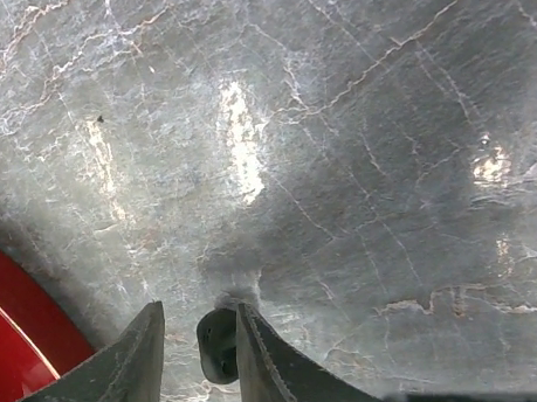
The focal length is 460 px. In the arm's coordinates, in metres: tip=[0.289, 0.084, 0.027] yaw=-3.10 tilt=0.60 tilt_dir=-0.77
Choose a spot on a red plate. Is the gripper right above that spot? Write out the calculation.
Red plate: at (4, 339)
Going straight down, the gripper lands at: (220, 290)
Offset right in the image ≈ -0.117 m
Offset up in the image ≈ -0.056 m
Image right, in the arm's axes = (cos(yaw), sin(yaw)) = (cos(-3.10), sin(-3.10)) = (-0.999, -0.042)
Image up, in the arm's axes = (-sin(yaw), cos(yaw)) = (0.042, -0.999)
Move = offset right × image right + offset up × image up = -0.117 × (-0.999, -0.042) + (-0.056) × (0.042, -0.999) = (0.115, 0.061) m
New position = tip + move = (0.289, 0.084) + (0.115, 0.061) = (0.404, 0.145) m
Distance to move = √(0.115² + 0.061²) = 0.130 m
Lined up (within 0.02 m)? 0.130 ≥ 0.02, so no
